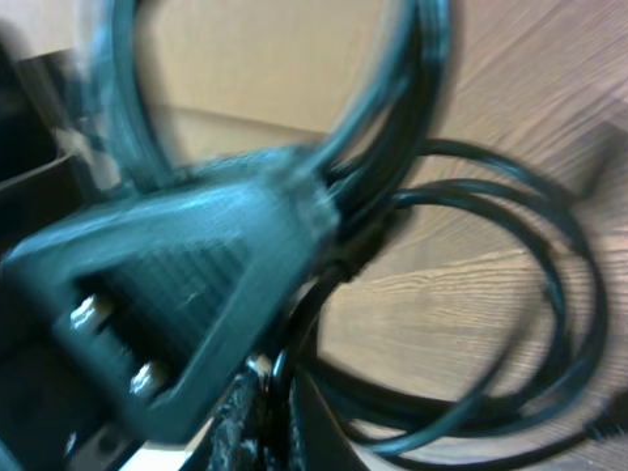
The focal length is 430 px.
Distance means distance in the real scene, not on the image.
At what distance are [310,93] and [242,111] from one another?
0.186m

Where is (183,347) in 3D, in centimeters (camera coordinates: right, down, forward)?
(-3.0, 2.5, 9.4)

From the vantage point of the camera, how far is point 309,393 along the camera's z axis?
0.257ft

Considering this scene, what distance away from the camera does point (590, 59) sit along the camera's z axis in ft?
1.133

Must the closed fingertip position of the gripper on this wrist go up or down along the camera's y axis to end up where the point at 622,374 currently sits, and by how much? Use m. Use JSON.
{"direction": "down", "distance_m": 0.058}

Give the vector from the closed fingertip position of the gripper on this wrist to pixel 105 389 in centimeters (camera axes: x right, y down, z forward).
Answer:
(-4.8, 0.6, 1.2)

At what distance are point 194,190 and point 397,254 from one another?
1.918 feet

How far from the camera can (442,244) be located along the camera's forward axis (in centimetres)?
52.4

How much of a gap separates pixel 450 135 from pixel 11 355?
521mm

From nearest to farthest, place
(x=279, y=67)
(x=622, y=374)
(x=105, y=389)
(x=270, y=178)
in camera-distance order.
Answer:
(x=270, y=178), (x=105, y=389), (x=622, y=374), (x=279, y=67)

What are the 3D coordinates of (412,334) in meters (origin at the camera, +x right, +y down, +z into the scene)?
(0.129, 0.131, 0.572)

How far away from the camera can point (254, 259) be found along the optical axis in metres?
0.073

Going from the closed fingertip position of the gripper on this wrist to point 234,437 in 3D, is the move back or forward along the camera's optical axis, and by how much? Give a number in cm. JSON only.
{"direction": "back", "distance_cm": 3.1}

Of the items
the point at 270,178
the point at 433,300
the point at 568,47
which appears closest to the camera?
the point at 270,178

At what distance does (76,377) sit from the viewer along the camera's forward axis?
11.0 cm

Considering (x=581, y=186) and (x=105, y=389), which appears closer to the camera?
(x=105, y=389)

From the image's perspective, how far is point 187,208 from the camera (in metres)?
0.074

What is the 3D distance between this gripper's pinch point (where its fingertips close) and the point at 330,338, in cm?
83.7

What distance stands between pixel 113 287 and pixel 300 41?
27.51 inches

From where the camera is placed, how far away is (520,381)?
0.379 m

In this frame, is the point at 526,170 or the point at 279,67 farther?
the point at 279,67

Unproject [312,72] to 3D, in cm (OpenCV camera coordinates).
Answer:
(-0.5, -30.5, 79.5)

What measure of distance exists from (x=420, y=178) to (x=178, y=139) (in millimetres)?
670

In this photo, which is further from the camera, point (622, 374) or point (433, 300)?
point (433, 300)

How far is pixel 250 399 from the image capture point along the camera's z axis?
0.248ft

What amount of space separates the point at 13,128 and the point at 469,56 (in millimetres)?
511

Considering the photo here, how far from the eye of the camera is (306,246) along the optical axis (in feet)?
0.222
